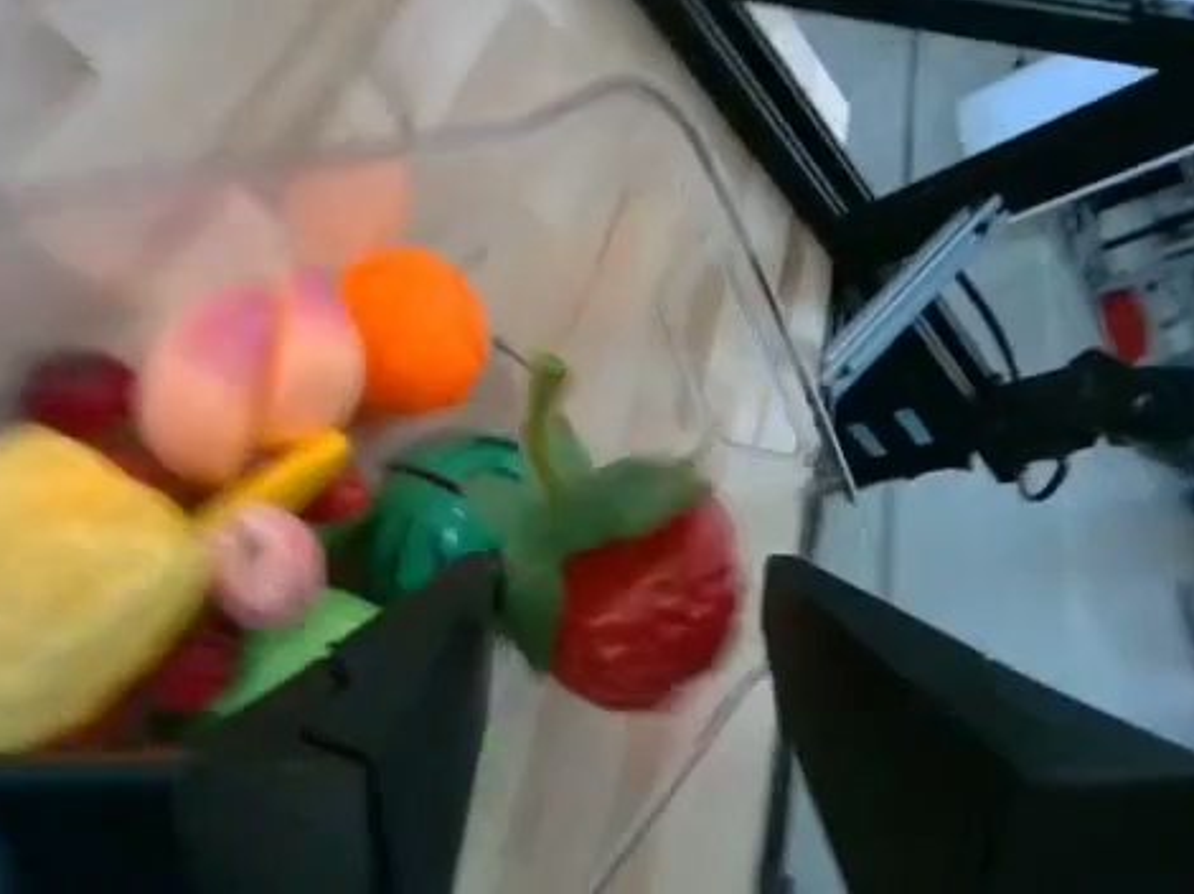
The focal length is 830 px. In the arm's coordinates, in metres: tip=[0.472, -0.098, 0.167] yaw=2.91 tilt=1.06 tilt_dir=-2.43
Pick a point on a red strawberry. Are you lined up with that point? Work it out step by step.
Red strawberry: at (649, 598)
Where the gripper would land if it went straight down: (631, 588)
Offset right in the picture ≈ -0.003 m
Offset up in the picture ≈ -0.003 m
Picture right, in the arm's axes = (cos(yaw), sin(yaw)) = (cos(2.91), sin(2.91)) = (-0.973, 0.230)
Picture up, in the arm's axes = (-sin(yaw), cos(yaw)) = (-0.230, -0.973)
Move = offset right · picture right + offset up · picture up = -0.003 · (-0.973, 0.230) + (-0.003) · (-0.230, -0.973) = (0.004, 0.002) m
Target = tip + move = (0.472, -0.098) + (0.004, 0.002) = (0.476, -0.096) m
Length of the move = √(0.004² + 0.002²) = 0.004 m
Lined up (within 0.02 m)? 0.004 < 0.02, so yes
